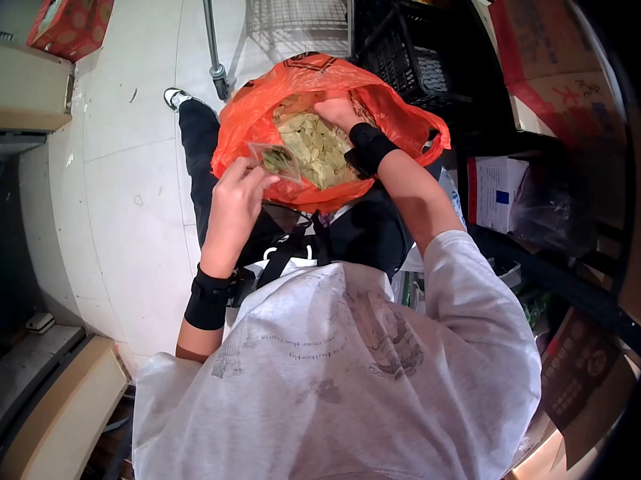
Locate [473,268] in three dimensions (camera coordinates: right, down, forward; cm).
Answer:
(17.7, 3.2, 24.1)

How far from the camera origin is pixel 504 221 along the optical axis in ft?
2.585

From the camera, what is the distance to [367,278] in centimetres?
43.4

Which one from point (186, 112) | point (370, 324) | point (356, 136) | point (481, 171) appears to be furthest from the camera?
point (481, 171)

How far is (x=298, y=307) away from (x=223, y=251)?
0.134 metres

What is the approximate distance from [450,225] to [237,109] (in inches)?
17.70

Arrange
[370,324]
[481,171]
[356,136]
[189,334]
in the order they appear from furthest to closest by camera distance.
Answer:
1. [481,171]
2. [356,136]
3. [189,334]
4. [370,324]

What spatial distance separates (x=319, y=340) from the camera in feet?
0.991

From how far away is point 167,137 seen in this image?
866 millimetres

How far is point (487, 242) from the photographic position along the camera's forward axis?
3.144ft

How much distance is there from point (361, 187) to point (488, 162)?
2.368 ft

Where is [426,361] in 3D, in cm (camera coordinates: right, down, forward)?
(10.1, 11.0, 19.2)

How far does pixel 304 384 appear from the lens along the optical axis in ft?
0.776

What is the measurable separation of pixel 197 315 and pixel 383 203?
432 mm

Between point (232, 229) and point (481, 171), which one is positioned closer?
point (232, 229)

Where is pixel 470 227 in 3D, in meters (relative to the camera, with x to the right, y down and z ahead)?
(0.740, -0.062, 1.043)

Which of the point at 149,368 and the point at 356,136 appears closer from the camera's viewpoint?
the point at 149,368

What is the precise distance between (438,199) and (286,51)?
38.76 inches

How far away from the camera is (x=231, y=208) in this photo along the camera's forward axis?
0.302 meters

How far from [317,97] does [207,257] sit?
0.491 m

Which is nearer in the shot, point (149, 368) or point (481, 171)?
point (149, 368)

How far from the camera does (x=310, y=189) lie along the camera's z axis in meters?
0.590

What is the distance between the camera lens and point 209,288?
32.8 centimetres
